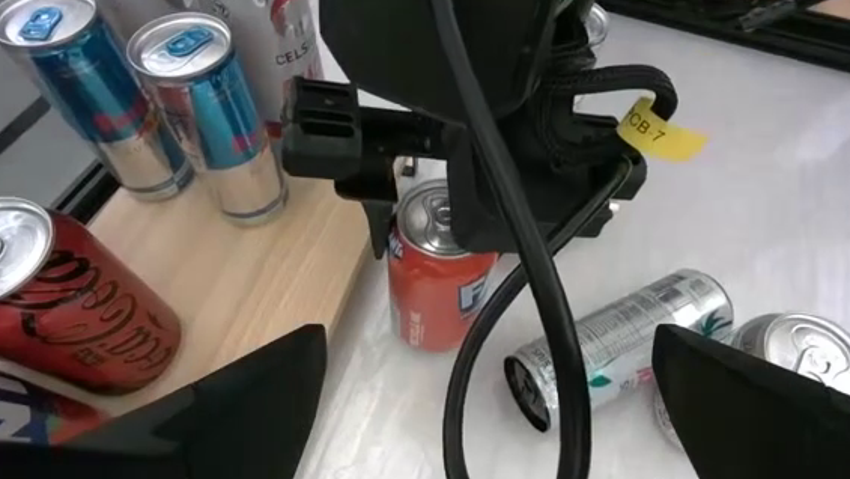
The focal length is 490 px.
(1) Taking leftward in the camera view as positive, is the sideways position of the silver cola can seen at x=685, y=300 minus that of the gripper negative or positive?
Options: negative | positive
Solution: negative
(2) If a laser dot intended for the silver cola can seen at x=685, y=300 fell on the red can seen at x=56, y=308, would the dot be off to the right or left of where it should be?
Options: left | right
Solution: left
(3) With sorted(objs, key=lambda o: -o.x), would the slim can seen at x=184, y=59 appear after or before a detection at the image's centre column?
Options: after | before
Solution: after
(4) Numbering them 1 and 2 from the right in this photo, which gets number 1, the slim can seen at x=184, y=59 or the red can seen at x=56, y=308?
Options: the slim can | the red can
Solution: the slim can
